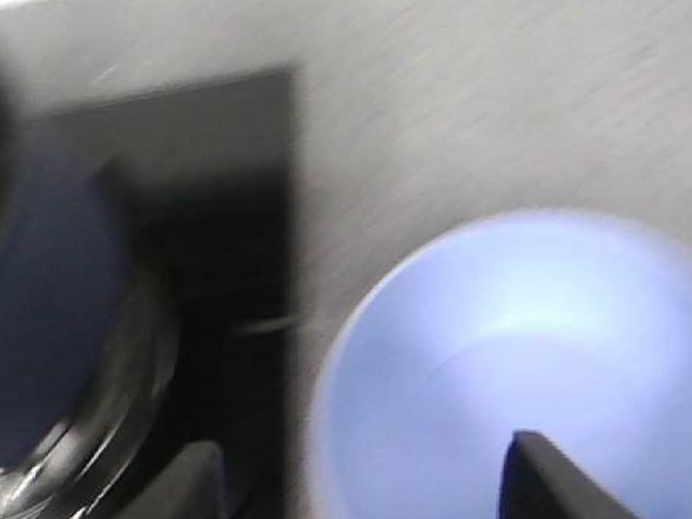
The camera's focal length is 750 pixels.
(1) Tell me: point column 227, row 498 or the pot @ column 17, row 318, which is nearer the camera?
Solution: The pot @ column 17, row 318.
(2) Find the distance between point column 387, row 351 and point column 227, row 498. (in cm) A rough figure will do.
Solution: Approx. 10cm.
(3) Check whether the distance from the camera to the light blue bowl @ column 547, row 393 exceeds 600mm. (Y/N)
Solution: N.
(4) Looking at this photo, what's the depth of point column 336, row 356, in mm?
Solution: Approx. 290mm.
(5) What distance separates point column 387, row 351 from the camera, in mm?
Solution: Approx. 314mm.
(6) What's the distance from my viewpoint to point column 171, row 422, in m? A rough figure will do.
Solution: Approx. 0.36m.
